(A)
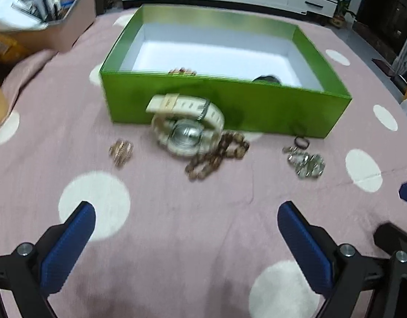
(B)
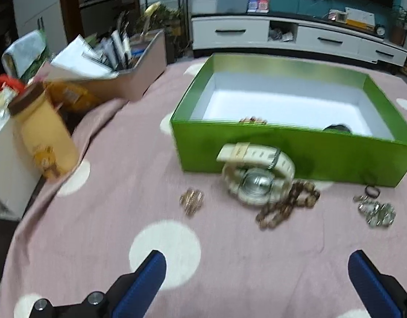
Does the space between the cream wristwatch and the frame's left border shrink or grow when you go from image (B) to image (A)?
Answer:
shrink
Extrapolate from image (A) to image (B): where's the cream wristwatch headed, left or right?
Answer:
right
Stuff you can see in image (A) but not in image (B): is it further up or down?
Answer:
down
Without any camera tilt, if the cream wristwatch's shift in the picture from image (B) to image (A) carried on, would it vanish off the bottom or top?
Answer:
top
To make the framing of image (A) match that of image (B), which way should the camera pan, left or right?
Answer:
left
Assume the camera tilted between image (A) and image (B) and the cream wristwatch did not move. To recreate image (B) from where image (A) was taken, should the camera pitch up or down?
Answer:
up
